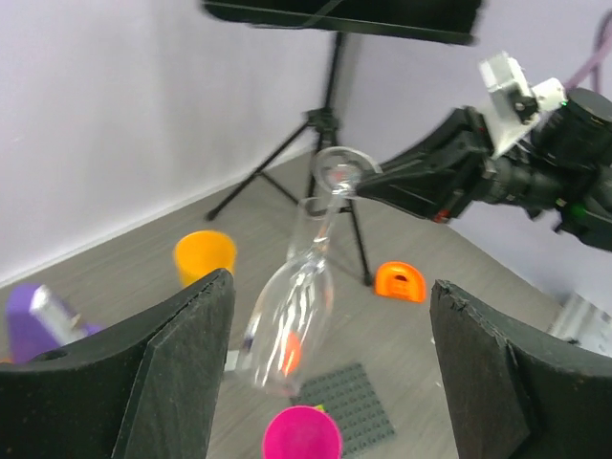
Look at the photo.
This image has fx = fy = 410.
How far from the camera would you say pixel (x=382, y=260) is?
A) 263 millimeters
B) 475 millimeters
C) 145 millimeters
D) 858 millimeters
D
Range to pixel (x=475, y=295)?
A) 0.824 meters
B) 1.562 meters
A
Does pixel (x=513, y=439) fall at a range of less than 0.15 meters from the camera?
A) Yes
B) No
A
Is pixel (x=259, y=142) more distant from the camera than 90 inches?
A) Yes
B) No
B
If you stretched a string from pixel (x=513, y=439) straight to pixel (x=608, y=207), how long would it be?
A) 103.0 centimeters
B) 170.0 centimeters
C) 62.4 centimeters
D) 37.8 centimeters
D
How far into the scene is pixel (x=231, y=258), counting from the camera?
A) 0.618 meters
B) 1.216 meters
A
